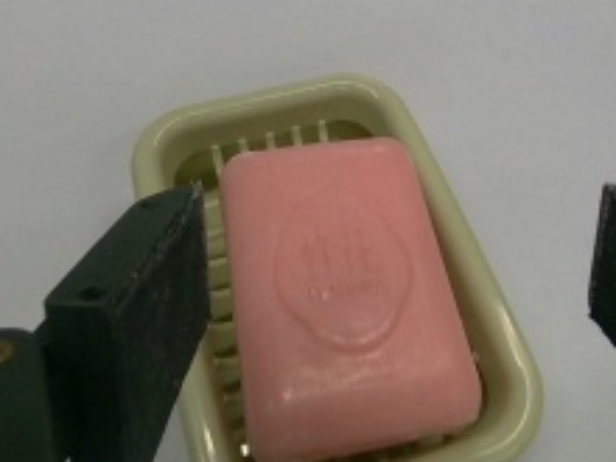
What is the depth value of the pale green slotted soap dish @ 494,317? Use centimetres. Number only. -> 15.4
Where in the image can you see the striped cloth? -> striped cloth not found
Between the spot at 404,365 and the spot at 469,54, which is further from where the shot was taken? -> spot at 469,54
